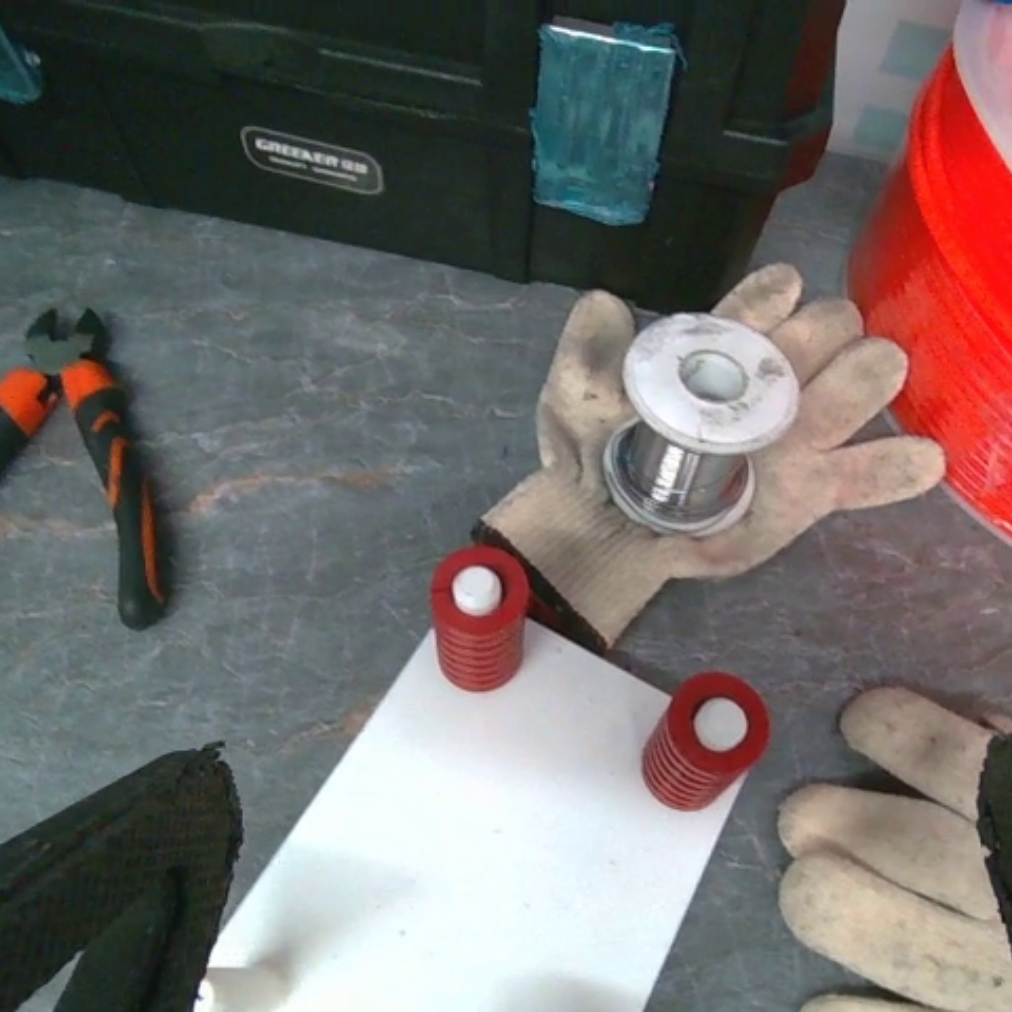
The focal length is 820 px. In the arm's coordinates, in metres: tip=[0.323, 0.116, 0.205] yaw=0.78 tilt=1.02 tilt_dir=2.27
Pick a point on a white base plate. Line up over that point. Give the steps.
White base plate: at (483, 863)
Going straight down, the gripper lands at: (519, 913)
Offset right in the image ~ -0.013 m
Offset up in the image ~ 0.014 m
Image right, in the arm's axes = (cos(yaw), sin(yaw)) = (cos(0.78), sin(0.78)) = (0.711, 0.703)
Image up, in the arm's axes = (-sin(yaw), cos(yaw)) = (-0.703, 0.711)
Move = offset right * image right + offset up * image up = -0.013 * (0.711, 0.703) + 0.014 * (-0.703, 0.711) = (-0.019, 0.001) m
Goal = tip + move = (0.323, 0.116) + (-0.019, 0.001) = (0.304, 0.117) m
Length of the move = sqrt((-0.019)**2 + 0.001**2) = 0.019 m
Lined up before moving (within 0.02 m)? 0.019 < 0.02, so yes
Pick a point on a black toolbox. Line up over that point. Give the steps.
Black toolbox: at (388, 106)
Going straight down, the gripper lands at: (519, 913)
Offset right in the image ~ -0.064 m
Offset up in the image ~ 0.256 m
Image right, in the arm's axes = (cos(yaw), sin(yaw)) = (cos(0.78), sin(0.78)) = (0.711, 0.703)
Image up, in the arm's axes = (-sin(yaw), cos(yaw)) = (-0.703, 0.711)
Move = offset right * image right + offset up * image up = -0.064 * (0.711, 0.703) + 0.256 * (-0.703, 0.711) = (-0.225, 0.137) m
Goal = tip + move = (0.323, 0.116) + (-0.225, 0.137) = (0.098, 0.253) m
Length of the move = sqrt((-0.225)**2 + 0.137**2) = 0.263 m
Lined up before moving (within 0.02 m)? 0.263 >= 0.02, so no
